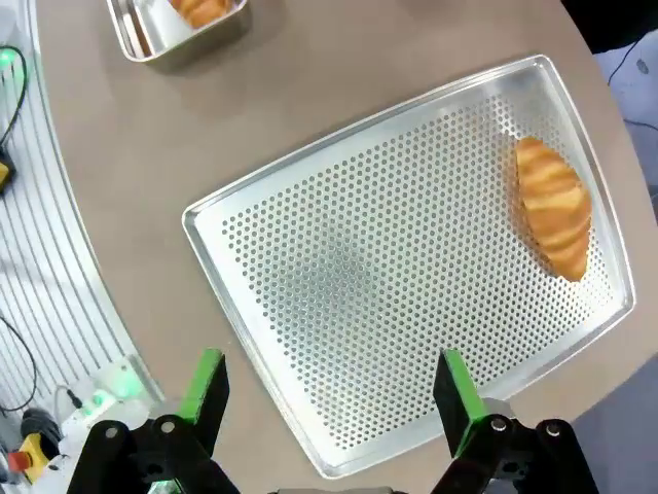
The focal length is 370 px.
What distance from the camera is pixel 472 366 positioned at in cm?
34.1

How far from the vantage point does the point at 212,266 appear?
331mm

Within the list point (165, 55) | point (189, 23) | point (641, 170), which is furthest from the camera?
point (641, 170)

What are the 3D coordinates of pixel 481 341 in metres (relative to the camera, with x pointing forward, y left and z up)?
(0.339, -0.149, -0.085)

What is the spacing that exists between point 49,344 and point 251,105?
514 mm

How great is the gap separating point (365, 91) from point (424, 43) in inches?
3.19

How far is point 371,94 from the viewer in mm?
320

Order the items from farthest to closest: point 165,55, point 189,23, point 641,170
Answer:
point 641,170
point 189,23
point 165,55

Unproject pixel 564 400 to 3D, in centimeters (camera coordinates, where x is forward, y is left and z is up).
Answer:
(34.9, -27.4, -17.0)

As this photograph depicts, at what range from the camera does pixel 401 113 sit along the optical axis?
320mm

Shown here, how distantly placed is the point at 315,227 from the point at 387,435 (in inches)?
8.69

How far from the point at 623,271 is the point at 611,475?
1913mm

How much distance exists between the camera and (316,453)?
345 mm

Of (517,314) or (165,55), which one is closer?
(165,55)

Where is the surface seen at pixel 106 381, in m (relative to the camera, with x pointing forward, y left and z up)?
(0.471, 0.338, -0.192)

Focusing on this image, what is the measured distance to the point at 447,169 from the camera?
32.5cm

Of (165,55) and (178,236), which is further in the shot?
(178,236)

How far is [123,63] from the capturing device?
1.036 ft

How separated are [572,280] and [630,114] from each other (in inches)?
60.99

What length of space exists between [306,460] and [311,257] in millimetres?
216

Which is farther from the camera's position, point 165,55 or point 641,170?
point 641,170

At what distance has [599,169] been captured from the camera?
0.316 metres

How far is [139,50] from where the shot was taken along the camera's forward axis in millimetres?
301
